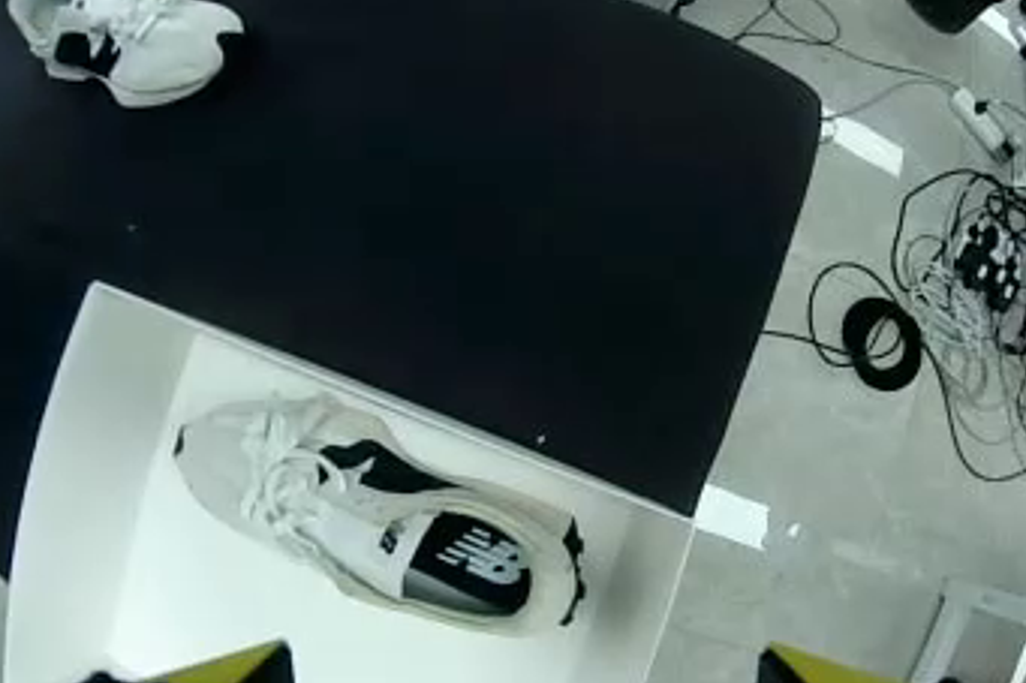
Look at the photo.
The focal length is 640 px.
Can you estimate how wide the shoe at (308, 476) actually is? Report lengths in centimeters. 8.9 cm.
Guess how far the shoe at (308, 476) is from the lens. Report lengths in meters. 0.372 m.
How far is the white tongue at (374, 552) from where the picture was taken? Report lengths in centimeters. 34.7 cm.
